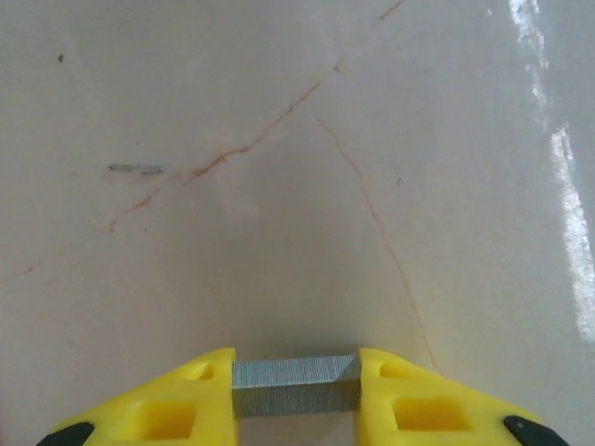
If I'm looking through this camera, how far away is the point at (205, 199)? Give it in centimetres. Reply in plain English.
Seen from the camera, the point at (205, 199) lies at a depth of 9.0 cm.

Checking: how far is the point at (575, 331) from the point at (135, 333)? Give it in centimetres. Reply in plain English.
Measured in 3D, the distance from the point at (575, 331) to the point at (135, 333) is 9.5 cm.

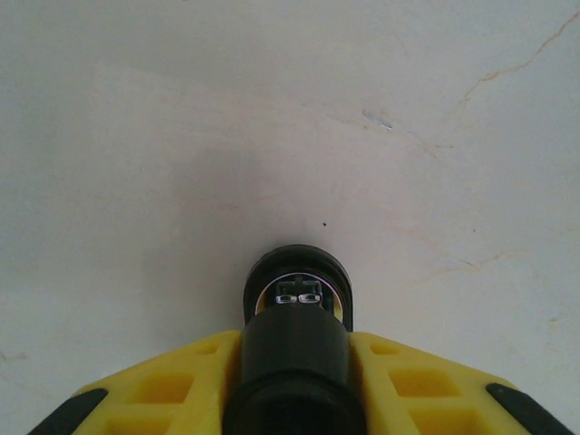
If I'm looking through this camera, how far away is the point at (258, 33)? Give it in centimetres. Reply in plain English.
Seen from the camera, the point at (258, 33) lies at a depth of 11.9 cm.

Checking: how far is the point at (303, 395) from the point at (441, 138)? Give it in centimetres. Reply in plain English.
Measured in 3D, the distance from the point at (303, 395) to the point at (441, 138) is 11.2 cm.

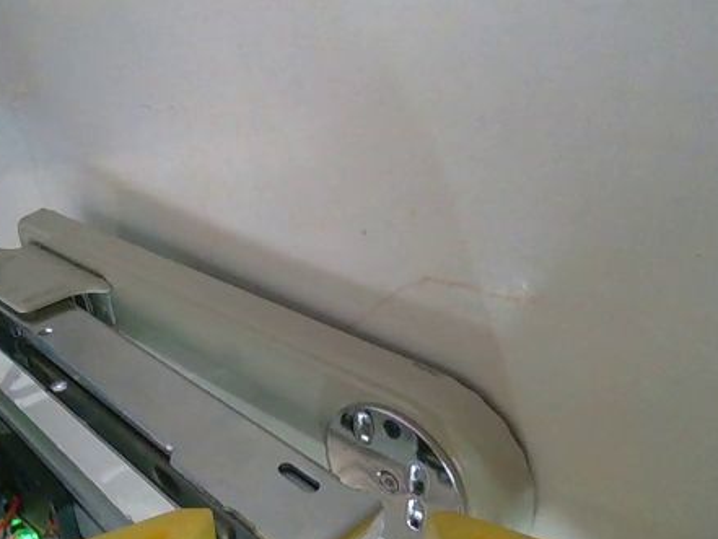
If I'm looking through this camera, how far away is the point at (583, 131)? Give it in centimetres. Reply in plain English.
Seen from the camera, the point at (583, 131) lies at a depth of 7.8 cm.

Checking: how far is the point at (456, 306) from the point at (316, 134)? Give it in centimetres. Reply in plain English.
Measured in 3D, the distance from the point at (456, 306) to the point at (316, 134) is 3.7 cm.

